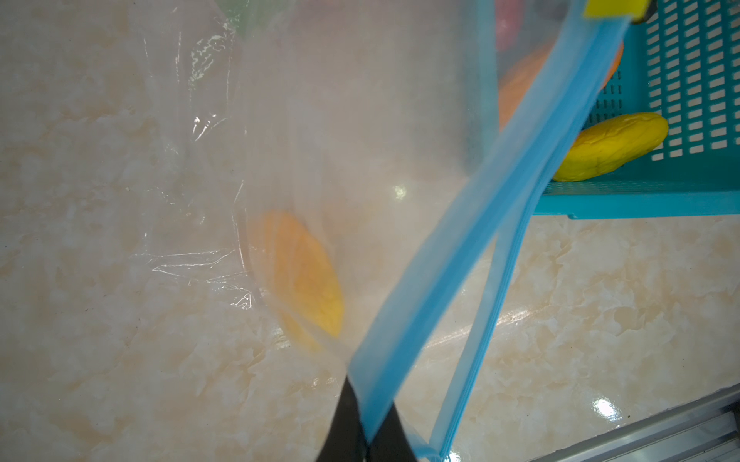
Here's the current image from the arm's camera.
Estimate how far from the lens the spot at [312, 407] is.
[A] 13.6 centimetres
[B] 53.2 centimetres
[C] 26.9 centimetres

[C]

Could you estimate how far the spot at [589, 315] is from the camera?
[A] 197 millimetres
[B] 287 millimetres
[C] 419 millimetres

[B]

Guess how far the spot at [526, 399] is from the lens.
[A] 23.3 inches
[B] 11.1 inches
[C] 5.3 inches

[B]

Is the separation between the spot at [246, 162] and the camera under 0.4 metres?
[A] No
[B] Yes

[B]

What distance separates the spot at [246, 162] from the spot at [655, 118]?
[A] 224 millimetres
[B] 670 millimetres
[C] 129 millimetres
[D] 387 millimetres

[D]

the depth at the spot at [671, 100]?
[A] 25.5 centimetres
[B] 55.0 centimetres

[A]

